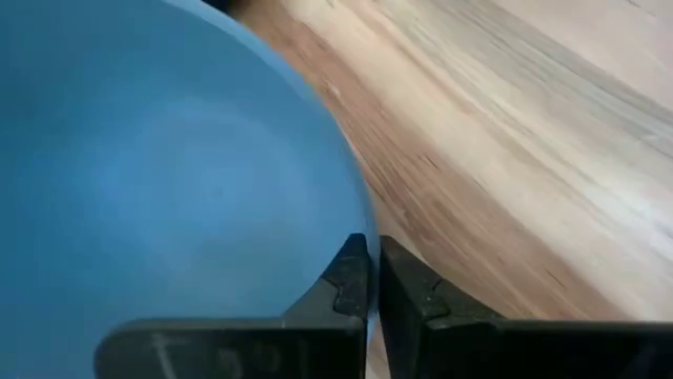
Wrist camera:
Question: the depth at the surface at <372, 270> in millimeters? Number only.
Answer: 88

Question: From this vantage point, how far off is the surface at <183, 39> in millimeters? Number only.
Answer: 102

Question: From this vantage point, how far off is the surface at <129, 103> in millimeters? Number only.
Answer: 125

Question: distance from camera to the surface at <194, 104> in millimeters? Number only.
Answer: 125

Question: Compute the norm of the vector from the surface at <14, 196> to the surface at <363, 50>. Report lengths in millimeters. Number only.
Answer: 156

